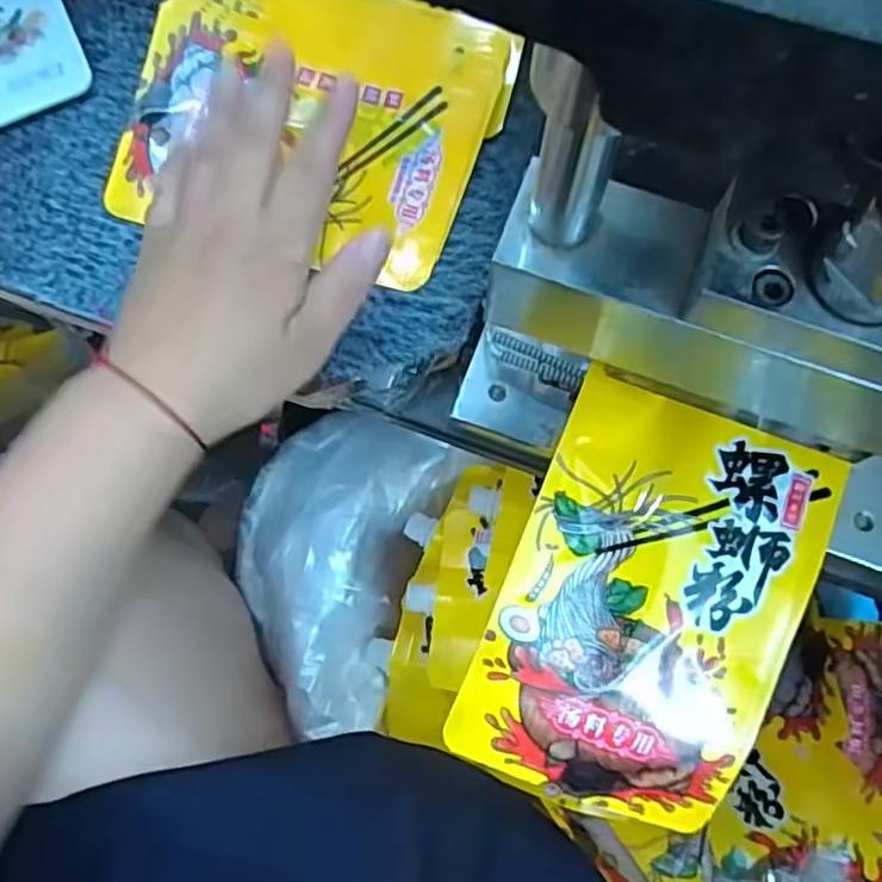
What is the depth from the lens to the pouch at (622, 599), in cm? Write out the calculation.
Edges: (726, 417), (568, 807)
Real size across the view: about 17.0 cm
Apparent size = sqrt((726 - 568)^2 + (807 - 417)^2) = 421 px
Focal length: about 750 px
Distance = focal length * real size / apparent size = 750 * 17.0 / 421 = 30.3 cm
